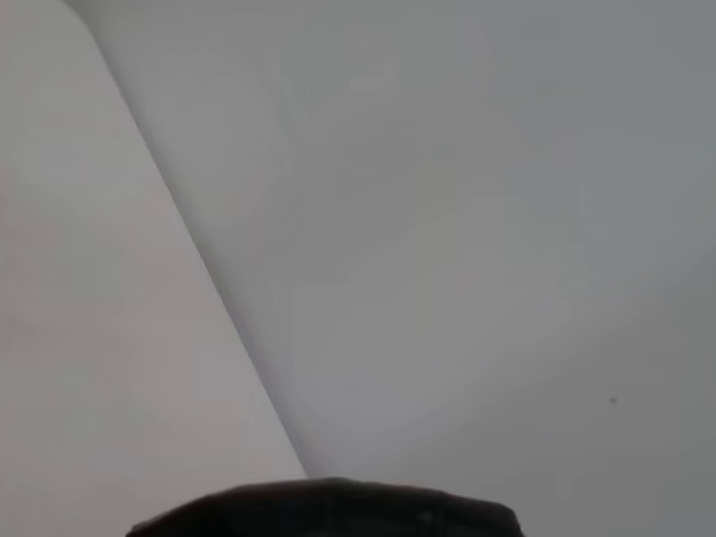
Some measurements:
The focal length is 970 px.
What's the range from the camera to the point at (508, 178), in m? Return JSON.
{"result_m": 0.510}
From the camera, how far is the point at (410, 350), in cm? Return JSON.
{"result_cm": 52.6}
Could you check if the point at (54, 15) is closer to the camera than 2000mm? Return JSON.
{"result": true}
